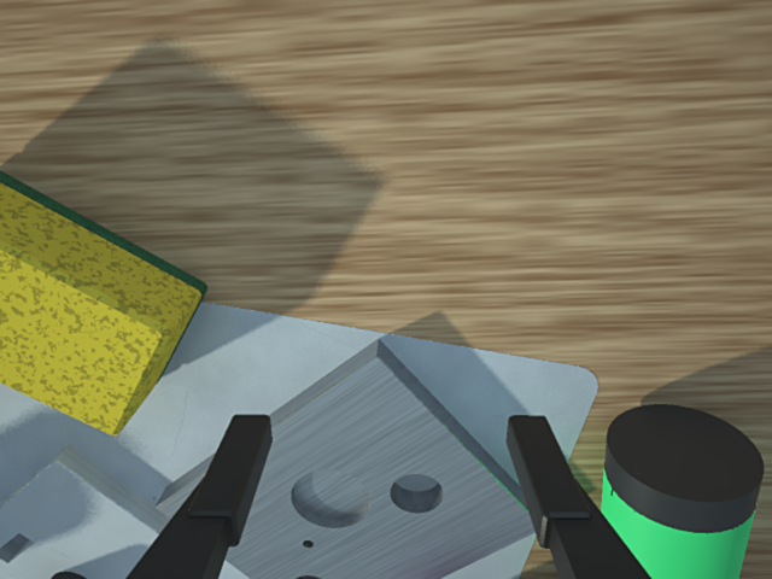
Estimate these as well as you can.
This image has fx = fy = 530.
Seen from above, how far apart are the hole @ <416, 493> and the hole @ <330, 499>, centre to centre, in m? 0.040 meters
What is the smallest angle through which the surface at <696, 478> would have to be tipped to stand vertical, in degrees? 0 degrees
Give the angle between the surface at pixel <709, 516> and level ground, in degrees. 2 degrees
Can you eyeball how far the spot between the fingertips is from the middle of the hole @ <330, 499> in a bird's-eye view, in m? 0.128 meters
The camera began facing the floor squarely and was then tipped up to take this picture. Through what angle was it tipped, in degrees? 26 degrees
